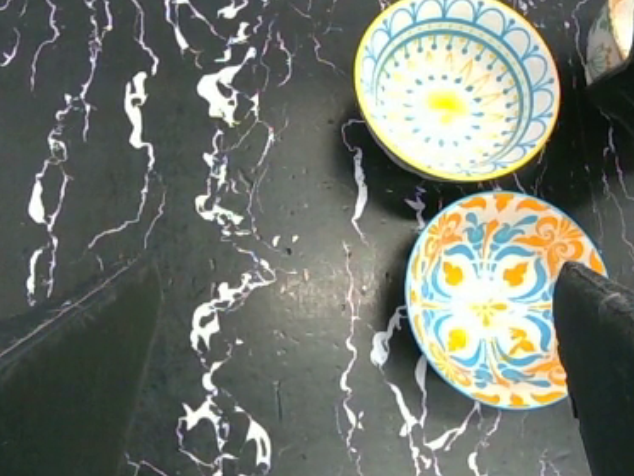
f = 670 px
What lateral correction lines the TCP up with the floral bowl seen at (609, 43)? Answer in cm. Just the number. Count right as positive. 15.8
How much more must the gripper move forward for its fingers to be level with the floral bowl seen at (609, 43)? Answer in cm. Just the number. 26.1
